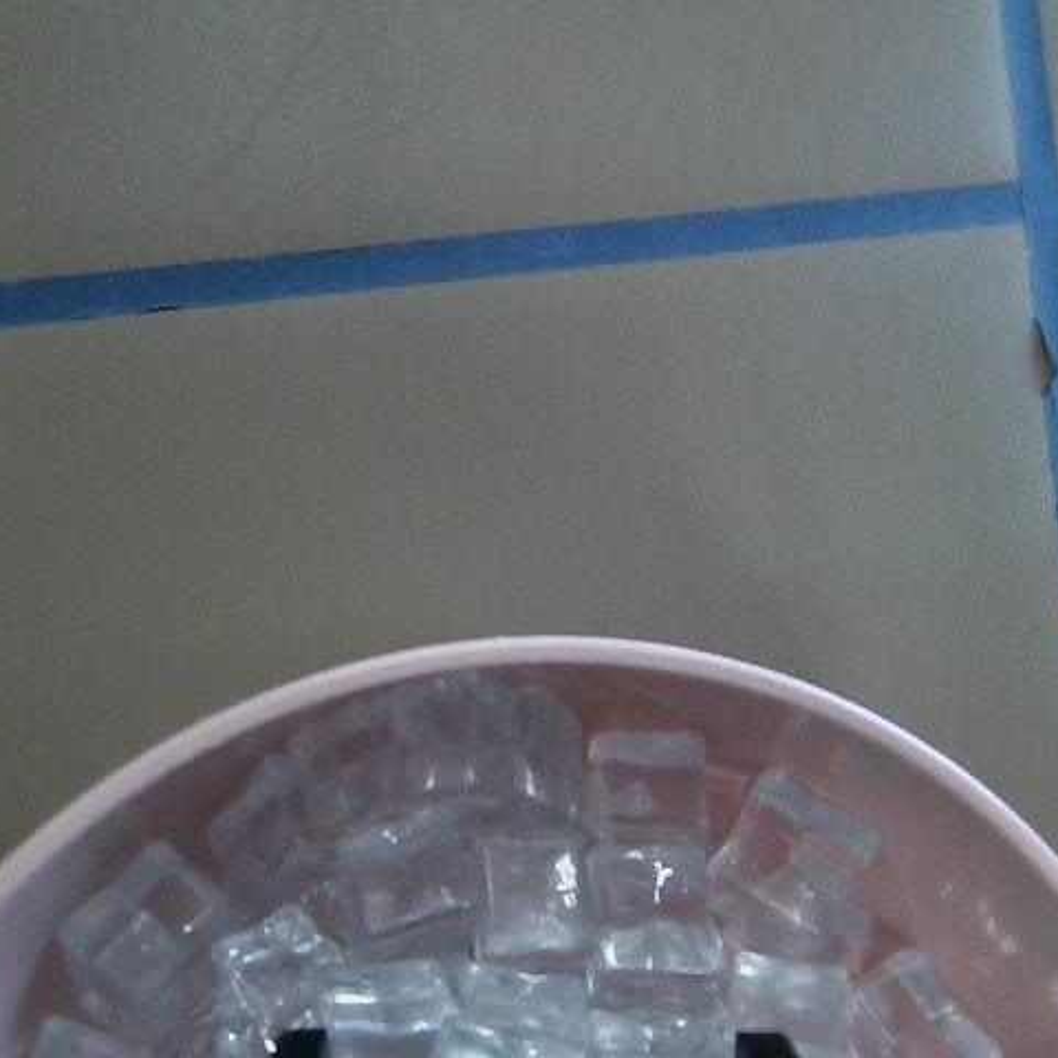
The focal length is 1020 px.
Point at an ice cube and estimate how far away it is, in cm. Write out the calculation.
Position in the image: (536, 926)
Opposite edges: (534, 836), (534, 968)
Span in pixels = 968 - 836 = 132 px
Actual span ~ 2.3 cm
Distance from the camera = focal length * actual span / span in pixels = 1020 * 2.3 / 132 = 17.8 cm
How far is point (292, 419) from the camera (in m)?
0.23
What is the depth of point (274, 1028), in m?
0.18
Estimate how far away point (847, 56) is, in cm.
24.4
